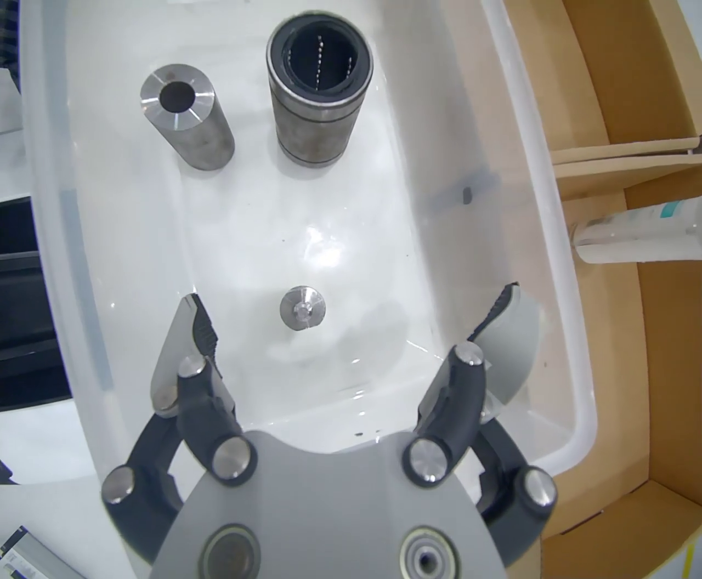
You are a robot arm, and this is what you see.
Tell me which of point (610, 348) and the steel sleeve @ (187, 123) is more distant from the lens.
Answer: Point (610, 348)
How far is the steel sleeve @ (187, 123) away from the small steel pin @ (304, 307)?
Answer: Approximately 11.3 cm
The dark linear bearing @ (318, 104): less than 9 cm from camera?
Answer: No
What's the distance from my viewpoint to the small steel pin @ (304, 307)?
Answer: Approximately 14.1 cm
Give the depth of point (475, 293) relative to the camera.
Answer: Approximately 16.1 cm
